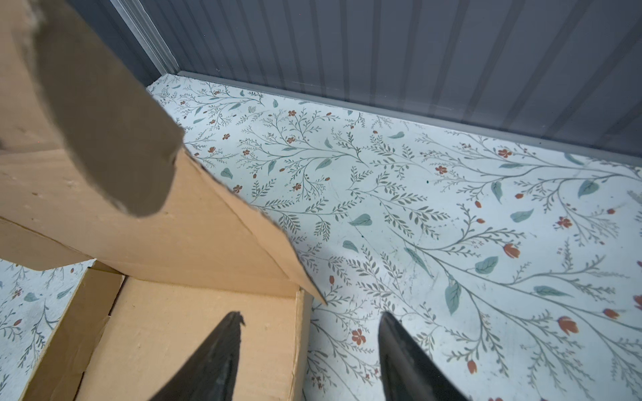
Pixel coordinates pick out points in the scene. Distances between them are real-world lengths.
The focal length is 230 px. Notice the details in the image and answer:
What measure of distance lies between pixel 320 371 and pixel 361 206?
19.5 centimetres

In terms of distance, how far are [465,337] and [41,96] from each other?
0.323 metres

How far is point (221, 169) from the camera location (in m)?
0.428

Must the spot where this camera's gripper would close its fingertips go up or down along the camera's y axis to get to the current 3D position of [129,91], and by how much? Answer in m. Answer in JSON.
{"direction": "up", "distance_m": 0.079}

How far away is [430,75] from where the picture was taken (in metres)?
0.372

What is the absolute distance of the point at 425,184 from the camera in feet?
1.085

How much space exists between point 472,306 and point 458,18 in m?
0.341

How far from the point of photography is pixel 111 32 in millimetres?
592

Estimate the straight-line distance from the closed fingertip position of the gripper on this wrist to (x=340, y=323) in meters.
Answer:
0.189

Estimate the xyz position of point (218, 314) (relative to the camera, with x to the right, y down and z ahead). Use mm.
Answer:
(-108, 134, 268)

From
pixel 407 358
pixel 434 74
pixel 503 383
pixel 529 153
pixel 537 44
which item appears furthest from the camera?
pixel 434 74

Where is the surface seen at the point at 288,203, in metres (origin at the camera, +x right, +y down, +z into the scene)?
(-0.033, 0.013, 0.358)

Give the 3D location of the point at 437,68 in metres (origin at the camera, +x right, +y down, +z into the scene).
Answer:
(0.205, -0.189, 0.360)

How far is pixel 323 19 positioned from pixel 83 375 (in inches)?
22.96

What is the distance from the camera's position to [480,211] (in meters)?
0.294

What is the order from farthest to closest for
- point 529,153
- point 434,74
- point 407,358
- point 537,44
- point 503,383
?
point 434,74 > point 529,153 > point 537,44 > point 503,383 > point 407,358

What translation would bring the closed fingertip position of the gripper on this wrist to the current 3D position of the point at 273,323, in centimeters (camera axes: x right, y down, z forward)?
(-3.8, 8.4, 15.7)

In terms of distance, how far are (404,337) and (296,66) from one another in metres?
0.526

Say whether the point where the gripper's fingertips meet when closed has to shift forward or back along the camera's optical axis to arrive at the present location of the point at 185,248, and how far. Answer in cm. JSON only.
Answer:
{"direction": "forward", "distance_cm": 9.4}

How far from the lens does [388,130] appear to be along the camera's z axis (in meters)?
0.399

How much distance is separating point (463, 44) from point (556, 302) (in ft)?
1.042

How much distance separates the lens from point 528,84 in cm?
31.6

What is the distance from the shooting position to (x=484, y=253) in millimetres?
267

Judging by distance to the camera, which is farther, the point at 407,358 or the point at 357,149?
the point at 357,149

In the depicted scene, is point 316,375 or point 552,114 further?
point 552,114

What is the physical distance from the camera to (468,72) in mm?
342

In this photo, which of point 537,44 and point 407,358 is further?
point 537,44
